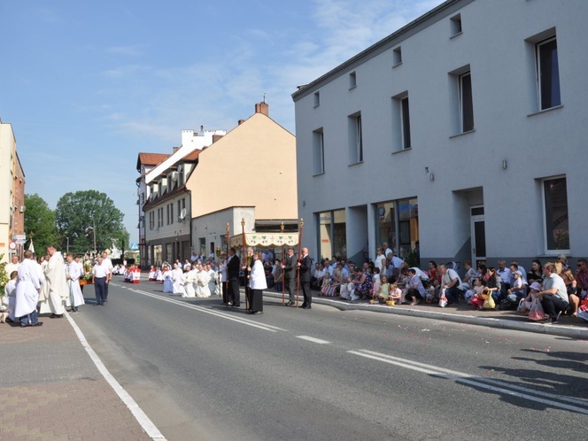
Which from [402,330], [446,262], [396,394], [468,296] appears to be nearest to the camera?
[396,394]

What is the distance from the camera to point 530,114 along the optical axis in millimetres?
15863

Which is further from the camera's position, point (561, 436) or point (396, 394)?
point (396, 394)

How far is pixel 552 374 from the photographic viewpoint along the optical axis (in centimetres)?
764

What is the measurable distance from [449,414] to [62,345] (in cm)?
769

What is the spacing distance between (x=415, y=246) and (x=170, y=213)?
3707cm

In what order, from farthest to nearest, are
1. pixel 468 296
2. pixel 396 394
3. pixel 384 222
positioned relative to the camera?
pixel 384 222, pixel 468 296, pixel 396 394

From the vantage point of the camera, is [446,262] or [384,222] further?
[384,222]

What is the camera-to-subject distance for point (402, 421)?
575 cm

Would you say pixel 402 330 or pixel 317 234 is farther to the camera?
pixel 317 234

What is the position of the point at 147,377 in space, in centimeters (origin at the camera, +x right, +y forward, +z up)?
(-207, 842, -222)

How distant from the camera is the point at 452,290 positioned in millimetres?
16138

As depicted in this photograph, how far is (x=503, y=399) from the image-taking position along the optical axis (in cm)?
640

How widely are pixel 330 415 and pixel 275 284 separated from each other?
63.5ft

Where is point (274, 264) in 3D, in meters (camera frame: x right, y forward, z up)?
(-0.90, 28.15, -2.07)

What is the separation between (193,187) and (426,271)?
28.9 m

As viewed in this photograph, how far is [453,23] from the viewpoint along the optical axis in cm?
1894

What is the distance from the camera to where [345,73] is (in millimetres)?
24616

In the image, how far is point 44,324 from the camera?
14513 mm

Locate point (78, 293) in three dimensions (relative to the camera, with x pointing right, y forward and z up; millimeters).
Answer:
(-6692, 18496, -2267)

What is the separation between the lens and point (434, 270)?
17606mm

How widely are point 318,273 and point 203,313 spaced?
742 cm

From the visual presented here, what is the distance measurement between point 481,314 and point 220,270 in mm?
13407
